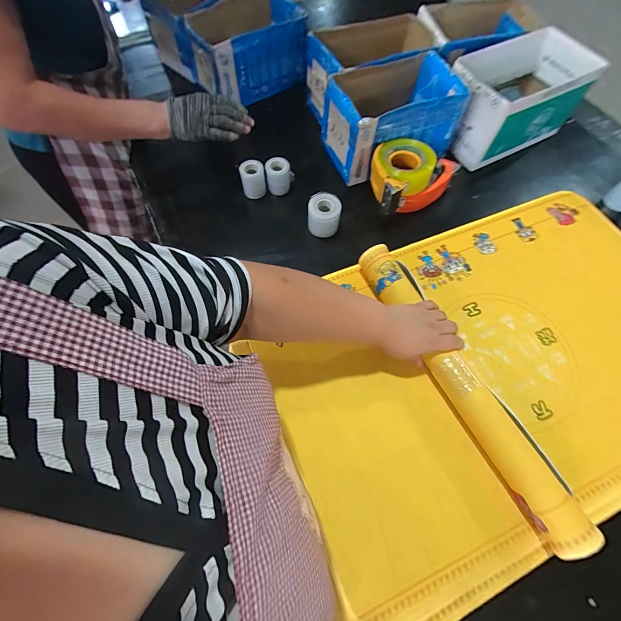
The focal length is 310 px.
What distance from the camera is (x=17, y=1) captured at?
1.572 ft

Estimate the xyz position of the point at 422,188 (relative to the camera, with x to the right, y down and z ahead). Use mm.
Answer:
(237, -258, 656)

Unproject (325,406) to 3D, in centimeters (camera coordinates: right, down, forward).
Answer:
(2.5, 15.6, 50.3)

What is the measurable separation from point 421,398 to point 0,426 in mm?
498

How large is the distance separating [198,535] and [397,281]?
444mm

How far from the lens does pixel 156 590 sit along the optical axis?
6.61 inches

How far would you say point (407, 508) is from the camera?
1.500 ft

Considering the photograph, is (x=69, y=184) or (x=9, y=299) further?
(x=69, y=184)

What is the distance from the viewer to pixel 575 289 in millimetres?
601

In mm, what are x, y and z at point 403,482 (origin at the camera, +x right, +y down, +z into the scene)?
(141, 261, 472)

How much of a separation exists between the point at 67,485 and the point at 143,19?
1.232 metres

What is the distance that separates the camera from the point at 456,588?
1.350ft

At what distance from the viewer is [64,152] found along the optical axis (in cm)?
68.5

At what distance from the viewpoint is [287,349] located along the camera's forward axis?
54.1cm

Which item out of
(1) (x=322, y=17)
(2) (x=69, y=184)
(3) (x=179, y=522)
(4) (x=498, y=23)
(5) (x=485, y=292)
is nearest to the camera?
(3) (x=179, y=522)

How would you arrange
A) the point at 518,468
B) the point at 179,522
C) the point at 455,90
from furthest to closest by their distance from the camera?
the point at 455,90, the point at 518,468, the point at 179,522

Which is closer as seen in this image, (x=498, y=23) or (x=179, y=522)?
(x=179, y=522)

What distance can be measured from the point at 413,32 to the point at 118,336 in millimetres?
981

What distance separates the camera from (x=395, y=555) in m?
0.428

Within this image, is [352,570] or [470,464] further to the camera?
[470,464]

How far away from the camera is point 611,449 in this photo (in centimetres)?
48.3

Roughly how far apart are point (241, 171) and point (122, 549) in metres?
0.670

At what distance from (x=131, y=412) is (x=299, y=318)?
24.0 centimetres
